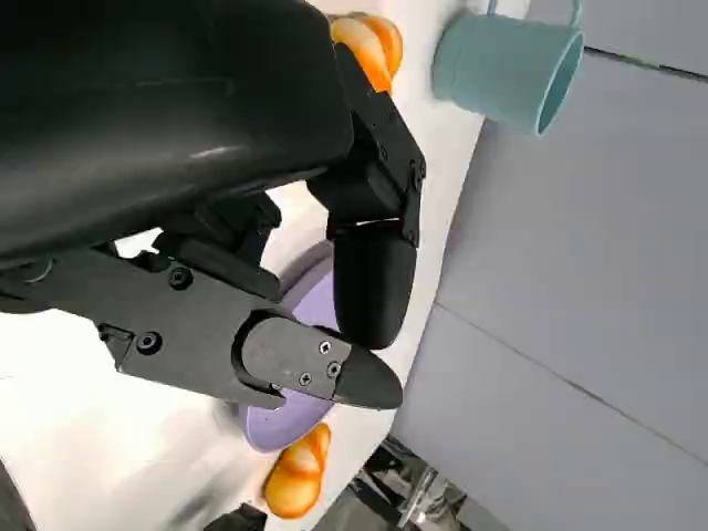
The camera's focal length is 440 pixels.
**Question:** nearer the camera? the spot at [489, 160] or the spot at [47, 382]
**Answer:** The spot at [47, 382], it seems.

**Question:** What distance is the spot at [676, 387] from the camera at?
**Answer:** 482 millimeters or so.

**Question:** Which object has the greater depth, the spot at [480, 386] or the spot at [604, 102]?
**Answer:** The spot at [480, 386] is farther.

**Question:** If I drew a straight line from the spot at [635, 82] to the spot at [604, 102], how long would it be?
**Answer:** That's roughly 30 millimeters.

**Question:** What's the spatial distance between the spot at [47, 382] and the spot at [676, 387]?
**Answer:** About 579 millimeters.

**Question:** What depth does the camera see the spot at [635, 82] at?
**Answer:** Approximately 412 millimeters.

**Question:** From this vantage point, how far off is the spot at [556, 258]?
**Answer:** Roughly 518 millimeters.

